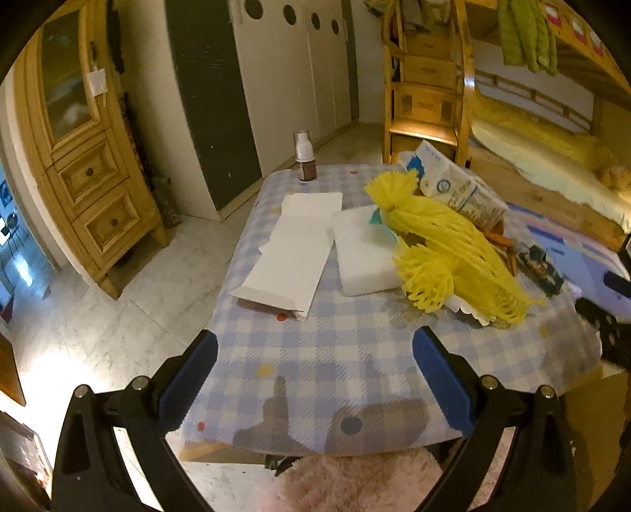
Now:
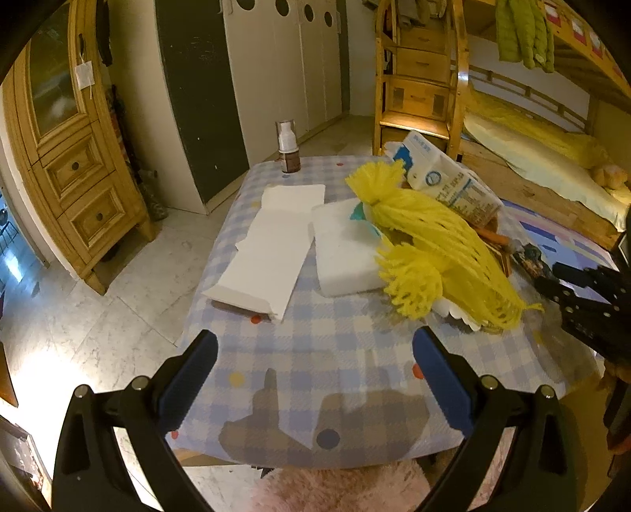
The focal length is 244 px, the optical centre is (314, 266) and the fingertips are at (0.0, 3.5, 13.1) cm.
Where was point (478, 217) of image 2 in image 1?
[485, 221]
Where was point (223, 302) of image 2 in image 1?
[251, 300]
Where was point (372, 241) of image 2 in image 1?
[389, 243]
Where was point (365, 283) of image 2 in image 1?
[383, 283]
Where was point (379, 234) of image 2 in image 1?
[396, 238]
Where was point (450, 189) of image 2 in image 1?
[459, 195]
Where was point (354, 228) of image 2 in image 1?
[372, 232]
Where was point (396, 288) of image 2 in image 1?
[412, 286]
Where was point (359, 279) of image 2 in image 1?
[378, 278]
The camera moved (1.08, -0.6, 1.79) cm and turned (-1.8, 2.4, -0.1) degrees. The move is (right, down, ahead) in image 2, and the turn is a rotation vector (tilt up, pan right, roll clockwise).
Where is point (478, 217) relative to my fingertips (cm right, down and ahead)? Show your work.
Same point in image 1: (485, 221)
Lens distortion: too large to triangulate
Depth ≈ 19.8 cm
Right of the camera ≈ 16.3 cm
Down from the camera ≈ -4.9 cm
From the fingertips = (right, down, depth) - fingertips = (16.3, -4.9, 19.8) - (0.0, 3.5, 13.1) = (16.3, -8.4, 6.7) cm
If I closed now, would that point be between the fingertips? no
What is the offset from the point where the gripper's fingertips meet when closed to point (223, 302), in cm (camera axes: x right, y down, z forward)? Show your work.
Same point in image 1: (251, 300)
Lens distortion: too large to triangulate
Depth ≈ 20.5 cm
Right of the camera ≈ -8.1 cm
Down from the camera ≈ 3.2 cm
From the fingertips = (right, down, depth) - fingertips = (-8.1, 3.2, 20.5) - (0.0, 3.5, 13.1) = (-8.1, -0.3, 7.4) cm
If I closed now, would that point be between the fingertips? no
